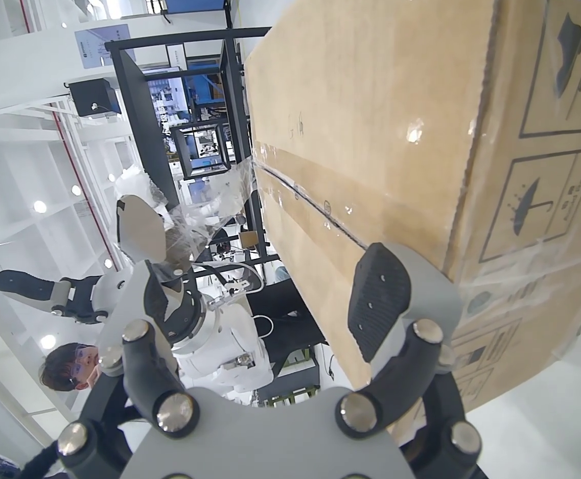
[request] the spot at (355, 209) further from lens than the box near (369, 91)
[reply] yes
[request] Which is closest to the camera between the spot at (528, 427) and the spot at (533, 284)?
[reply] the spot at (533, 284)
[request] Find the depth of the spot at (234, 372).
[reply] 35.1 centimetres
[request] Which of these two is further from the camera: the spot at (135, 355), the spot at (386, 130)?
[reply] the spot at (386, 130)
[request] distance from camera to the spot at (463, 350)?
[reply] 10.7 centimetres
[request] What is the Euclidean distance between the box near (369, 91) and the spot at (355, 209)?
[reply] 5.2 centimetres
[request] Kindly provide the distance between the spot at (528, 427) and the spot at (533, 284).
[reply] 23.2 centimetres
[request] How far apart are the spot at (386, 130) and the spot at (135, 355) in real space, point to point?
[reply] 10.8 centimetres
